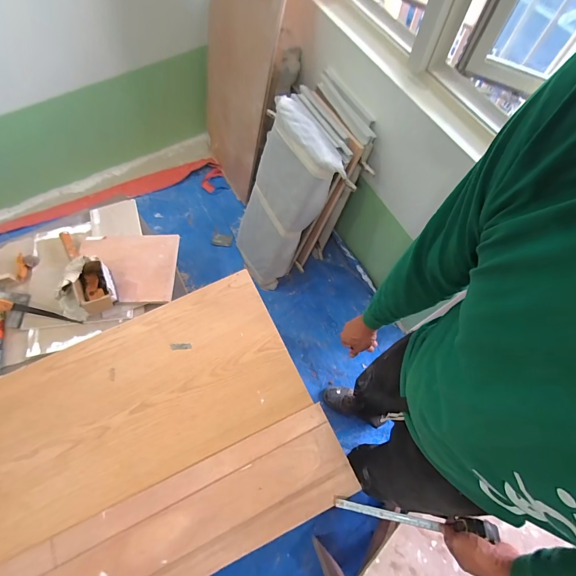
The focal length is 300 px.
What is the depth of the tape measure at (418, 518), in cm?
63.4
